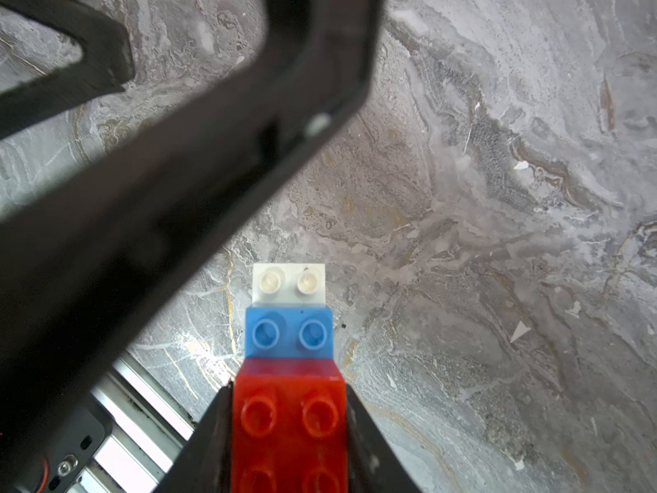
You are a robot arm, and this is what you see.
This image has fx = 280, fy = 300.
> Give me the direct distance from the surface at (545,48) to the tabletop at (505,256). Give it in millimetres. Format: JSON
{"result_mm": 190}
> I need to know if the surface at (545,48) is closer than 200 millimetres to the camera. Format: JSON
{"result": false}
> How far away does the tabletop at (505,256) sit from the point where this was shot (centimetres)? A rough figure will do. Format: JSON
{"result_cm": 26}
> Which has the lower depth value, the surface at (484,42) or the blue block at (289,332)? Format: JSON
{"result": "blue block at (289,332)"}
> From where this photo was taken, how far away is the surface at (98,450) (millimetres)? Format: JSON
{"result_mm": 196}
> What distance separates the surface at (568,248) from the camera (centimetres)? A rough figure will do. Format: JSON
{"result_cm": 27}
